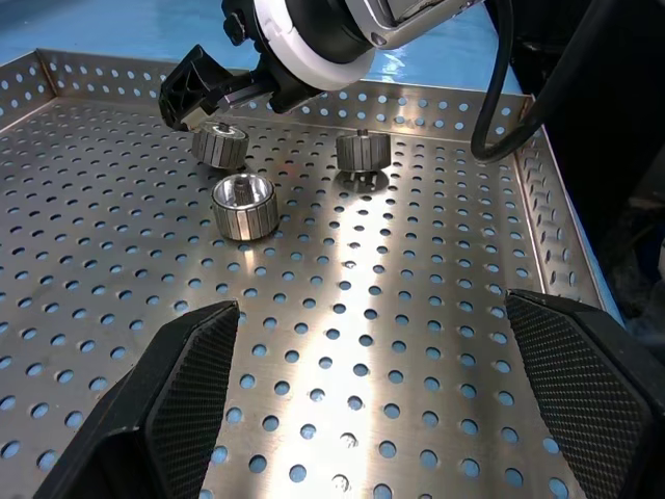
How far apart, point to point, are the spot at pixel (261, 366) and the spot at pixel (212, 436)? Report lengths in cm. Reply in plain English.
Approximately 9.5 cm.
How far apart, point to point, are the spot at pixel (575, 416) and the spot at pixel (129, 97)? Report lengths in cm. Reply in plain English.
Approximately 37.7 cm.
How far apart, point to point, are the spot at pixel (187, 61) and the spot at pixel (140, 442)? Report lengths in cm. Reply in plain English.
Approximately 21.7 cm.
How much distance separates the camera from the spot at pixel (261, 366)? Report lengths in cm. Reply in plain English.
The spot at pixel (261, 366) sits about 17.9 cm away.
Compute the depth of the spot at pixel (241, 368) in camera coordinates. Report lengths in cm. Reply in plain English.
Roughly 17.9 cm.
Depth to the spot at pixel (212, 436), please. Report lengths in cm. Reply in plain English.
The camera is 8.5 cm from the spot at pixel (212, 436).
